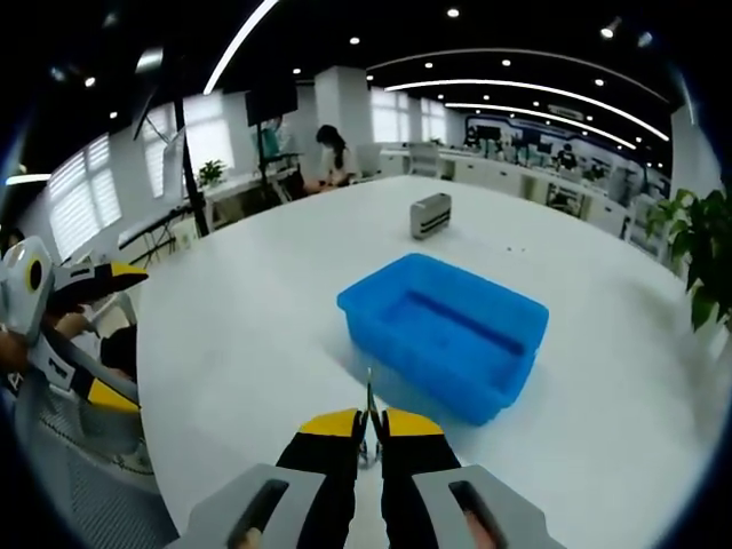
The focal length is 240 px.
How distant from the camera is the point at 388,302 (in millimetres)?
271

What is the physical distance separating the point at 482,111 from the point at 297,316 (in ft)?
21.851

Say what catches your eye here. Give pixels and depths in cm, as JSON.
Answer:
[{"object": "table", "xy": [229, 331], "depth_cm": 26.1}, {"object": "blue container", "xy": [443, 331], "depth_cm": 24.3}]

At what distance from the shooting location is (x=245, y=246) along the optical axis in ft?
1.560

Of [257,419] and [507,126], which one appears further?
[507,126]

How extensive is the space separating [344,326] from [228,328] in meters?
0.149

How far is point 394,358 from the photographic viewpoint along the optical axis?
0.648 ft

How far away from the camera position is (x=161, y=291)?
1.159 ft

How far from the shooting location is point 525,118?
3.469 meters

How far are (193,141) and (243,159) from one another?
104.8 cm

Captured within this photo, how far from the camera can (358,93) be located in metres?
3.210

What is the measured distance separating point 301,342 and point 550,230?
2.094 ft

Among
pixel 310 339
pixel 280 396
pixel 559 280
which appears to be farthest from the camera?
pixel 559 280

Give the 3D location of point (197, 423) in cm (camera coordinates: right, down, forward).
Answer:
(-15.9, 12.0, 15.8)

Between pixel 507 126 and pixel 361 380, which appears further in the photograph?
pixel 507 126

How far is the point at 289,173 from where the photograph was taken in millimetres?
2054

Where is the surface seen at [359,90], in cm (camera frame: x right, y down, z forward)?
(-17.0, -360.9, 318.7)

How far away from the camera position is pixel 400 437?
0.257ft
